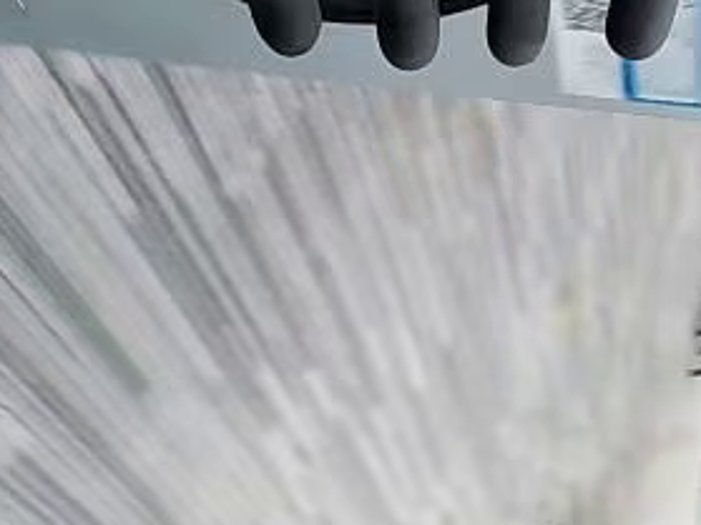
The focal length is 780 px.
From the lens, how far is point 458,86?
16.39 inches

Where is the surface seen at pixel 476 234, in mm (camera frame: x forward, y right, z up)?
(1408, 227, 51)

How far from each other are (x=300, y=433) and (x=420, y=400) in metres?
0.33

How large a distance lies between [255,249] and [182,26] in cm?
48.1

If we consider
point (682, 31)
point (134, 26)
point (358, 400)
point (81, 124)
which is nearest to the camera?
point (682, 31)

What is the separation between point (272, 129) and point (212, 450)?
15.07 inches

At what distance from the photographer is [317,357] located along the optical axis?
3.594 ft

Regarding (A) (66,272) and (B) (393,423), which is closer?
(A) (66,272)

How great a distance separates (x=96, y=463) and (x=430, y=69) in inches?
23.76

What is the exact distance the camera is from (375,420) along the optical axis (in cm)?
125.6

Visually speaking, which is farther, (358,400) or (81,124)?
(358,400)

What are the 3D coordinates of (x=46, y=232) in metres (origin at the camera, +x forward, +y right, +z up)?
(0.750, -0.257, 0.028)

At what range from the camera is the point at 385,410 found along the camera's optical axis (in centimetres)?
127.2

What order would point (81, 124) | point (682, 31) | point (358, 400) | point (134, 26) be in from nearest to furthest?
point (682, 31) < point (134, 26) < point (81, 124) < point (358, 400)

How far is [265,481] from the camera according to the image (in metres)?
1.06

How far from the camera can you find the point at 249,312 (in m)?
0.97

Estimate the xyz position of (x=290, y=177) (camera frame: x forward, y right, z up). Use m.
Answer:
(0.978, -0.070, 0.105)

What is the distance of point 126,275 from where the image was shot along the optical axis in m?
0.83

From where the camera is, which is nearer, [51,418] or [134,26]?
[134,26]

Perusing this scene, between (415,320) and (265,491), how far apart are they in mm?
371

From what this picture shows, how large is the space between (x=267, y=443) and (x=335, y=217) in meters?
0.30

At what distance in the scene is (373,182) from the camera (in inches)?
43.63

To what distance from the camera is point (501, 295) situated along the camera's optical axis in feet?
5.13
